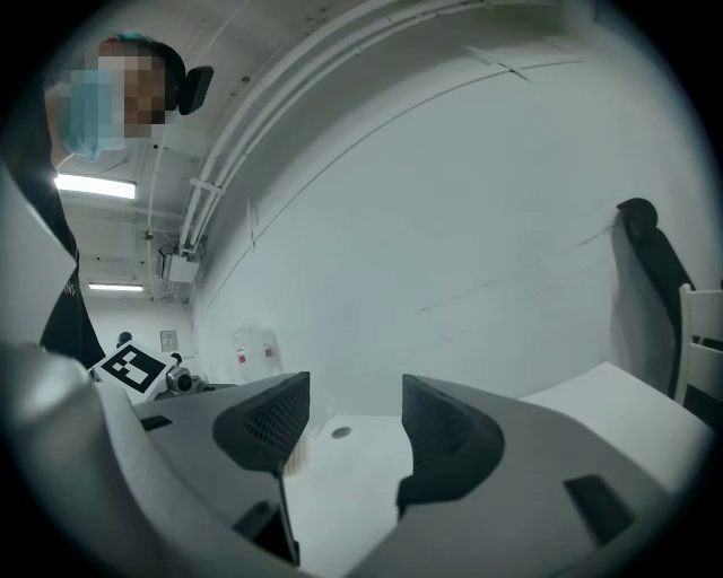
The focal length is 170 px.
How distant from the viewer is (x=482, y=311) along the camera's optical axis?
565mm

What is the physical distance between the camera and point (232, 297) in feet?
5.663

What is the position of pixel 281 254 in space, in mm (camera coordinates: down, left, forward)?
(-264, 588, 1212)

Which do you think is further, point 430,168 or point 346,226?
point 346,226

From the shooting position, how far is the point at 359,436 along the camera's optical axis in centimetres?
41.7

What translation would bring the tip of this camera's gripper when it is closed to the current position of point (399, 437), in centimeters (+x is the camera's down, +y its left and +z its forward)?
(34.3, -11.3, 25.9)

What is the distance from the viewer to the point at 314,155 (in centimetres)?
110.8

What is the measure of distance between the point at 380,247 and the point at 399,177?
14.95 inches

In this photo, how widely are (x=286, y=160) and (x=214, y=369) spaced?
11.159 feet

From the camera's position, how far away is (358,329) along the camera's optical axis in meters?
0.842

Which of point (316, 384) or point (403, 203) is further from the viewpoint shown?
point (316, 384)

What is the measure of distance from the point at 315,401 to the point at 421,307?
90.7 cm

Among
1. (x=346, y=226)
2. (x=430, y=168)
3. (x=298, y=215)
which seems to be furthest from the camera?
(x=298, y=215)

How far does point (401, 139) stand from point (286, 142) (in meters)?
1.360

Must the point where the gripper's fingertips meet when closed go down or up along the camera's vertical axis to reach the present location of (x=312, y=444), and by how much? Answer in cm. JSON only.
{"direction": "down", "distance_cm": 43.1}

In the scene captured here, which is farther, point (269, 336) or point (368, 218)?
point (269, 336)

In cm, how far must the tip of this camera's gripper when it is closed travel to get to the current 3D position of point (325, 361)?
93.9

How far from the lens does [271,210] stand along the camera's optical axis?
4.427 feet

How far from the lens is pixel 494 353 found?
52.9 centimetres

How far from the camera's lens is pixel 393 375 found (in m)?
0.733

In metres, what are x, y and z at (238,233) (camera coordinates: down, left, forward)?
(-0.669, 1.431, 1.726)

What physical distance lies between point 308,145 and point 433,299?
1.545m

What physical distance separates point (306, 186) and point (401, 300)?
1060 millimetres

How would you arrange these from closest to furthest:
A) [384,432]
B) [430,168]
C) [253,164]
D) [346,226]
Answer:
[384,432] → [430,168] → [346,226] → [253,164]

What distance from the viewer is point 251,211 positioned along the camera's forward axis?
5.190 ft

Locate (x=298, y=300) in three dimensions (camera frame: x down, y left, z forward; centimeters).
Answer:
(7.5, 40.0, 108.4)

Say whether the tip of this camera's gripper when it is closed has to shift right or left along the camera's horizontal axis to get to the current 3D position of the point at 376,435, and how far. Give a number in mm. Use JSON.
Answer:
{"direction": "right", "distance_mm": 56}
